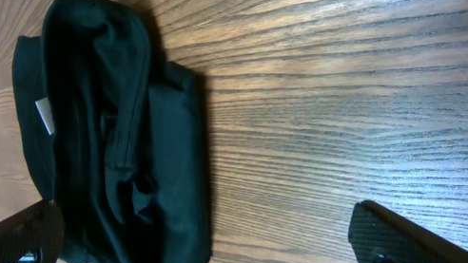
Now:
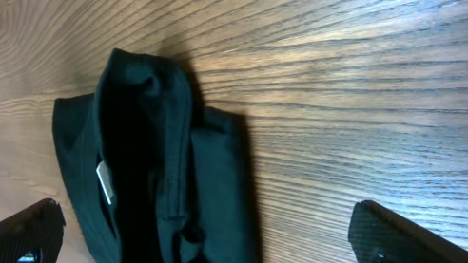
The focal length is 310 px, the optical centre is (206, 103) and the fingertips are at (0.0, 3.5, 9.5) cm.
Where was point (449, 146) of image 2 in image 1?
[428, 106]
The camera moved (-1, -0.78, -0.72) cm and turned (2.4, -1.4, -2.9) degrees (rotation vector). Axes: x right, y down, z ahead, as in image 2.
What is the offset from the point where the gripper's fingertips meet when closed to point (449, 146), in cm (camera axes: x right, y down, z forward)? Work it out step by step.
In image 1: (428, 106)
Lens distortion: small
Without the rotation = (428, 106) rotated by (-2.4, 1.4, 2.9) degrees = (439, 131)
Disparity in y = 131 - 146 = -15 px
Pixels from centre = 131 - 103 = 28 px
Depth = (focal length · move down - pixels from centre · move ahead) / disparity = (310 · (-0.78) - 28 · (-0.72)) / (-15) = (-241.8 - (-20.16)) / (-15) = -221.64 / (-15) = 14.8 cm
Right of the camera ≈ 11.8 cm
Down from the camera ≈ 2.1 cm
From the fingertips = (right, down, depth) - fingertips = (11.8, 2.1, 14.8) - (0.0, 3.5, 9.5) = (11.8, -1.4, 5.3) cm
Between the fingers? no
